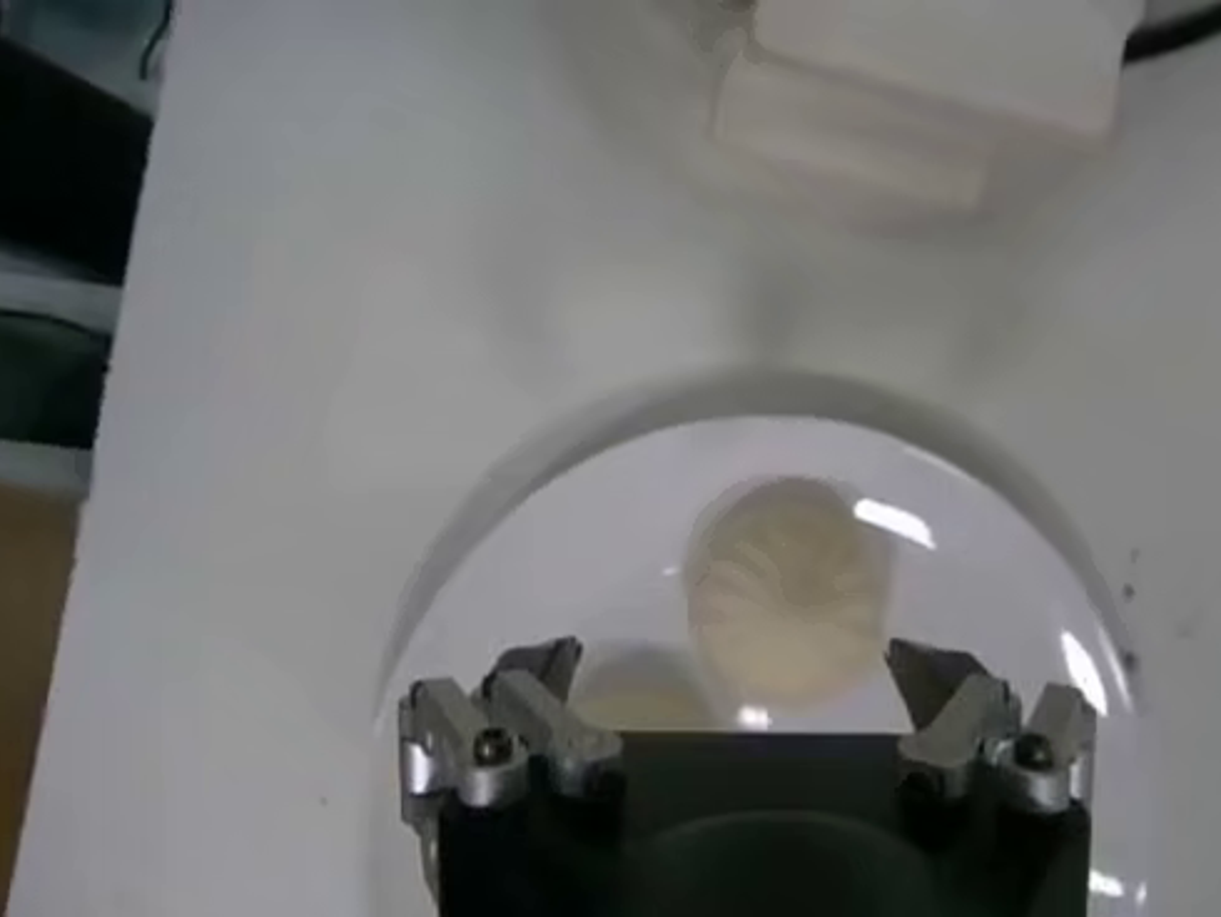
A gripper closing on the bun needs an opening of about 8.7 centimetres.
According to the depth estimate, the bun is 33.7 centimetres from the camera.
